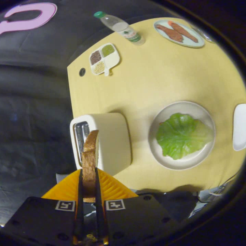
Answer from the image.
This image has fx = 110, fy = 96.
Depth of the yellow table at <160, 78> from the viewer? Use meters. 0.329 meters
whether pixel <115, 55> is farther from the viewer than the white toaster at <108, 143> yes
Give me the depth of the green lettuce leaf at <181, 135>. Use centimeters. 29.3 centimeters
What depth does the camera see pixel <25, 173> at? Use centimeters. 46.2 centimeters
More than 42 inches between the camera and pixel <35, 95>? no
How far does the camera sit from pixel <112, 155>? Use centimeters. 30.0 centimeters
